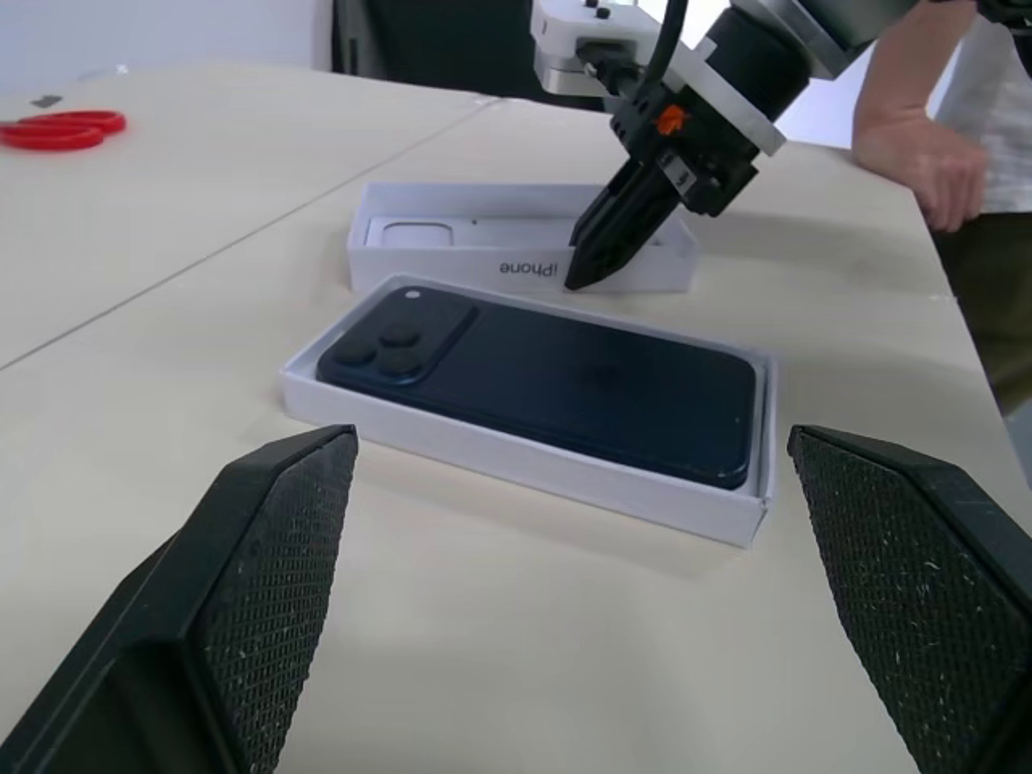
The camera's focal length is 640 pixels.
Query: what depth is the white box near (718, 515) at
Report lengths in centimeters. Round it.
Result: 19
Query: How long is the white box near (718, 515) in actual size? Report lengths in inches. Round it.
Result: 7
